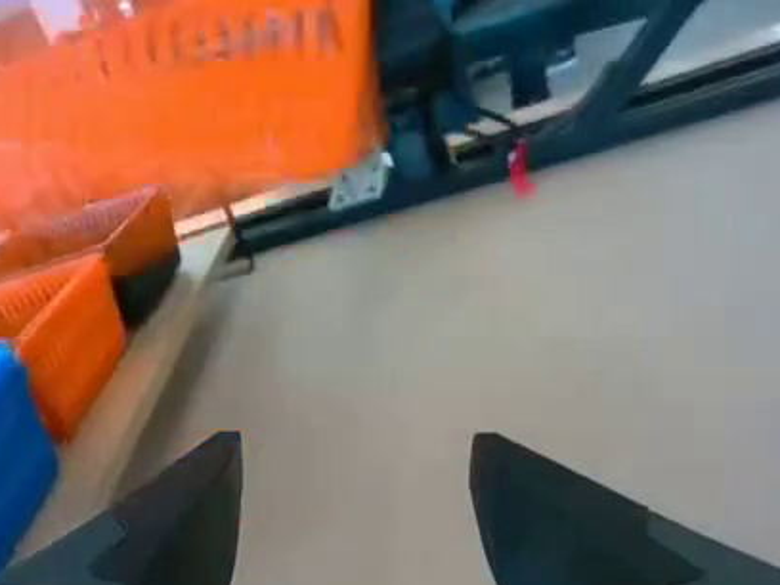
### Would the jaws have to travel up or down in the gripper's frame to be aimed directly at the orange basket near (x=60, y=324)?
Down.

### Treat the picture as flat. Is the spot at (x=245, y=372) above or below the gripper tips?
Above.

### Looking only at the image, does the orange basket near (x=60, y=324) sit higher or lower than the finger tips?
Higher.

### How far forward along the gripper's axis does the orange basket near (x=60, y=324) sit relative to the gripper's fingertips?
9.5 inches.

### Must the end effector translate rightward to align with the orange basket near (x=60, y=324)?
No.

